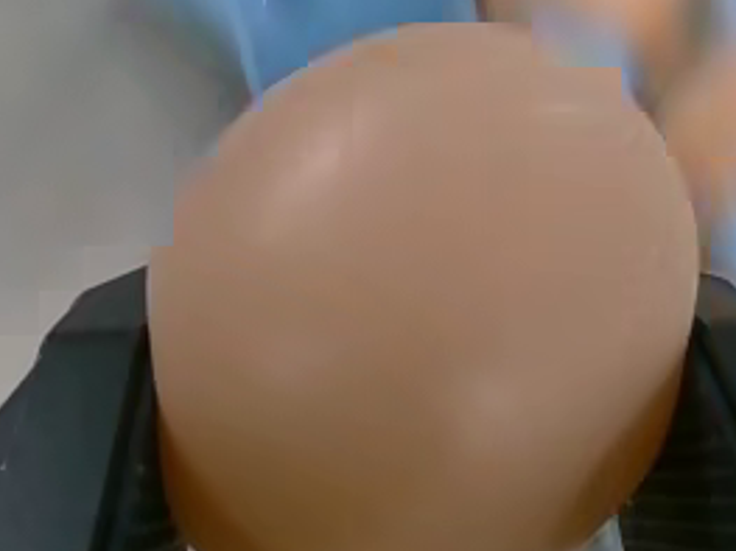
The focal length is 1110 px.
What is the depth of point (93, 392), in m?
0.070
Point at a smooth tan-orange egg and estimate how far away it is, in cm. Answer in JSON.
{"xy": [423, 278], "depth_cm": 6.9}
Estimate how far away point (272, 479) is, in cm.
6.9
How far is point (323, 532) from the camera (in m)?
0.069
